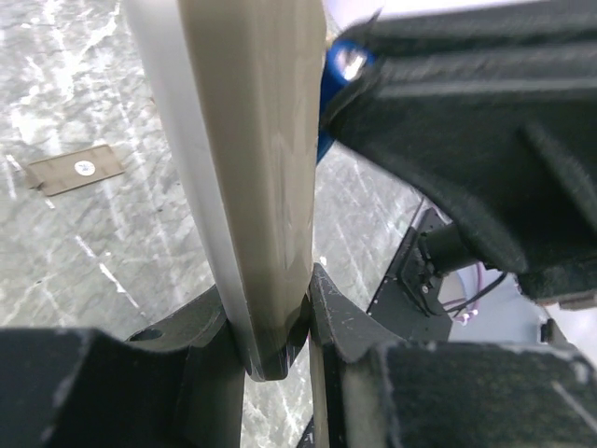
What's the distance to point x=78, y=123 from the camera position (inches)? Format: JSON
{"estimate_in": 10.1}
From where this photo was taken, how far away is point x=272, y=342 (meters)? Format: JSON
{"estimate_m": 0.096}
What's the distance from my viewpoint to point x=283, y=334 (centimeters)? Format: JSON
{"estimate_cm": 9.7}
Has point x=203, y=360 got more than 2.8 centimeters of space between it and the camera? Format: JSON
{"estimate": true}
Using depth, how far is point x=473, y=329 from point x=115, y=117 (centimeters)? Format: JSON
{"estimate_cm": 52.5}
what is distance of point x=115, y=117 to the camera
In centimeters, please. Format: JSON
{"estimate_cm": 27.7}
